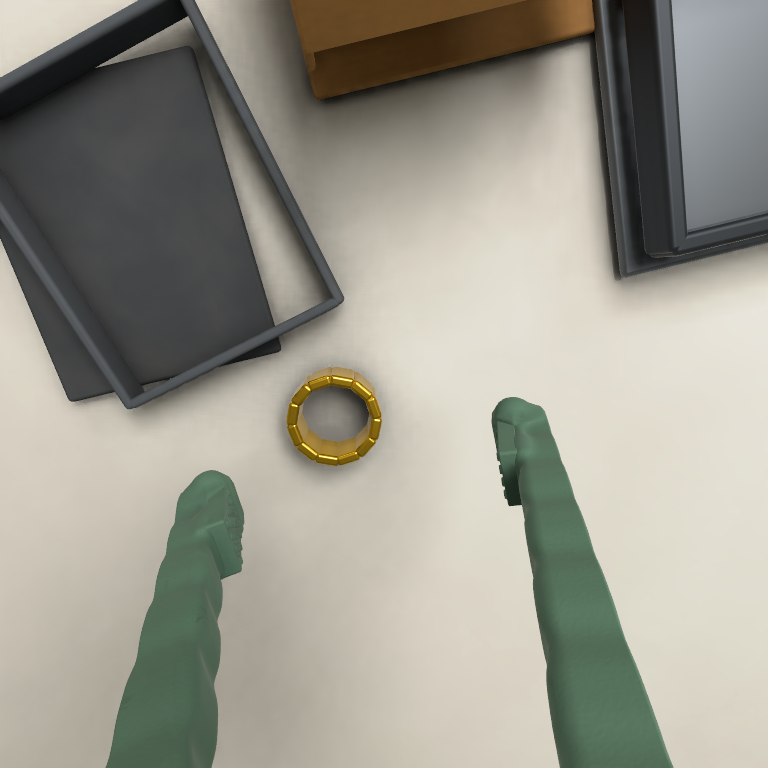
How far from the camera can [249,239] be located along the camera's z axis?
233 mm

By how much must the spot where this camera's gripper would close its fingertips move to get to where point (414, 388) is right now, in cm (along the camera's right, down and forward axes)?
(2.4, -2.7, 9.0)

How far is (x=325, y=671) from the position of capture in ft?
0.994

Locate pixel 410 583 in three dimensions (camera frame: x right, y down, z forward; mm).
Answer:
(17, 129, 291)

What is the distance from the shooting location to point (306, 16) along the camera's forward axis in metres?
0.150

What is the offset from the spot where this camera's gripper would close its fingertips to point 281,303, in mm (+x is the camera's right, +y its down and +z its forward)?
(-49, -74, 75)

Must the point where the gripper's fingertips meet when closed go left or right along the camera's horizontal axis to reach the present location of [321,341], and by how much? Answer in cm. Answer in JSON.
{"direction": "left", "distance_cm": 2.8}

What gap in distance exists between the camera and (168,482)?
26.6cm

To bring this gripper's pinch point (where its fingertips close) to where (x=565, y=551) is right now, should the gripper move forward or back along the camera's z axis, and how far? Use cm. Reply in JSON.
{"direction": "back", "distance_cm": 8.4}

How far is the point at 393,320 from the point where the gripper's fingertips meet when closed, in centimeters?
10.4

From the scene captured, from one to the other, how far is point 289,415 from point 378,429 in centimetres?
4.7

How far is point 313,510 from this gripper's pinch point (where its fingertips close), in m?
0.120

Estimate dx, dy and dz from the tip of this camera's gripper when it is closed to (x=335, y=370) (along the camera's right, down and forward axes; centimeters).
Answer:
(-2.0, -3.7, 7.2)

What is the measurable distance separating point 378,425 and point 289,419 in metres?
0.047

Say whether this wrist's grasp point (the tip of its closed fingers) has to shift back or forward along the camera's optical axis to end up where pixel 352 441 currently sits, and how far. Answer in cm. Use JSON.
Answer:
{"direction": "forward", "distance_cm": 8.6}

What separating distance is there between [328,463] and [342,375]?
49 millimetres

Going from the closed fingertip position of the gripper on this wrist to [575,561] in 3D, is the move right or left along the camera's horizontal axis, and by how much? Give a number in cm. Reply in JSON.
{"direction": "right", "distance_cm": 4.2}

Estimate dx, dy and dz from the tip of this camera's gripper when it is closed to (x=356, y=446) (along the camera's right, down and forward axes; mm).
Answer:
(-8, 4, 75)

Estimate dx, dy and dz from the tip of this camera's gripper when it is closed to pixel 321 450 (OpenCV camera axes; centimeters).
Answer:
(-2.7, 0.7, 7.5)

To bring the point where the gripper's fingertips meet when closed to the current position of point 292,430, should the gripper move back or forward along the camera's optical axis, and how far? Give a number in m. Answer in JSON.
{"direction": "forward", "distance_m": 0.066}
